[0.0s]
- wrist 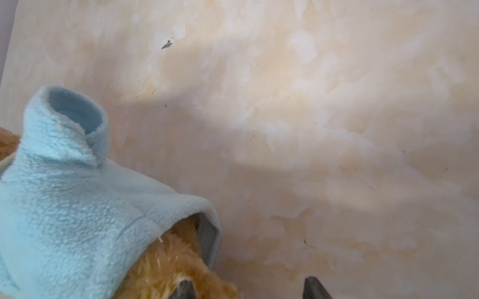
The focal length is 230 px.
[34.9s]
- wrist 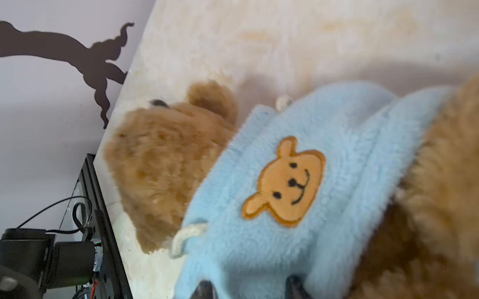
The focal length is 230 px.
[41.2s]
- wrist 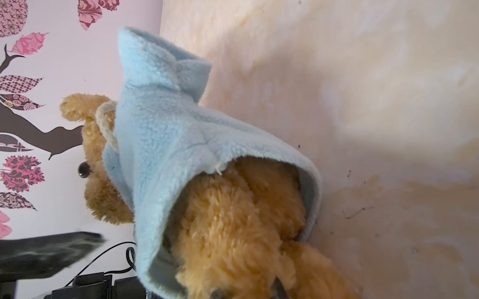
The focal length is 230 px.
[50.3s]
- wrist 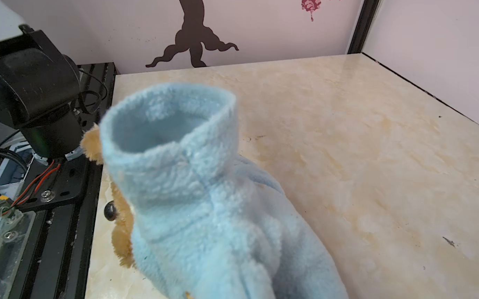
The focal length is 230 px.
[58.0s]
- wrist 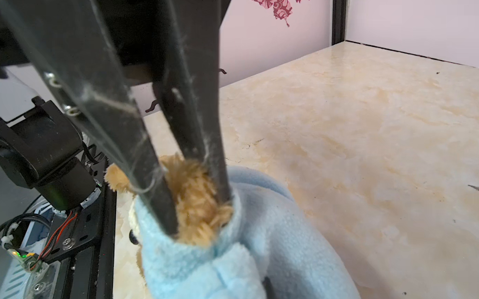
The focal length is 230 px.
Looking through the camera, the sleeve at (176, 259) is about 7.6 cm away.
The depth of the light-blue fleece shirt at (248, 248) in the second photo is 9.6 cm.
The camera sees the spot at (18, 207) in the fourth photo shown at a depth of 28.3 cm.
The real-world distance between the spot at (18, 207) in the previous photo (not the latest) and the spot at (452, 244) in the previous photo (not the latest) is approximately 52.4 cm.
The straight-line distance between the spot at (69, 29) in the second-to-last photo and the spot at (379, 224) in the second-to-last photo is 70.4 cm.
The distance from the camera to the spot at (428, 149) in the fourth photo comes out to 40.5 cm.
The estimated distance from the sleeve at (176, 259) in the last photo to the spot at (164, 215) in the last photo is 1.4 cm.
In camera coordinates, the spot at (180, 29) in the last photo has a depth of 7.7 cm.
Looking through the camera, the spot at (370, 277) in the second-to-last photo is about 24.5 cm away.
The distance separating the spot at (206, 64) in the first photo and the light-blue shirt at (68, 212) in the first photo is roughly 14.5 cm.
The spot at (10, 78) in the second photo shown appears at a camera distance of 49.5 cm.
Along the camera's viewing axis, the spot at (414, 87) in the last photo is 44.5 cm out.
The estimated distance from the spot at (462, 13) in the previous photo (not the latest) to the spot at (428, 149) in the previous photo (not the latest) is 33.3 cm.
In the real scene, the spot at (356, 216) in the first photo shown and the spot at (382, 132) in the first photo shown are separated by 4.5 cm, point to point.
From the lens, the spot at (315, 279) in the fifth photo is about 9.2 cm away.
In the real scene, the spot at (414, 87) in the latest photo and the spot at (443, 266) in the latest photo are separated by 35.5 cm, point to point.
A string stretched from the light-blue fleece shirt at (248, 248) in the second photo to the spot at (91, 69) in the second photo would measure 62.0 cm.
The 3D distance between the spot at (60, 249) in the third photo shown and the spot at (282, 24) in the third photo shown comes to 20.2 cm.
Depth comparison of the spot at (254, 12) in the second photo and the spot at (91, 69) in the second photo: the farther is the spot at (91, 69) in the second photo.
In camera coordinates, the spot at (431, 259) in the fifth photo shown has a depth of 21.0 cm.
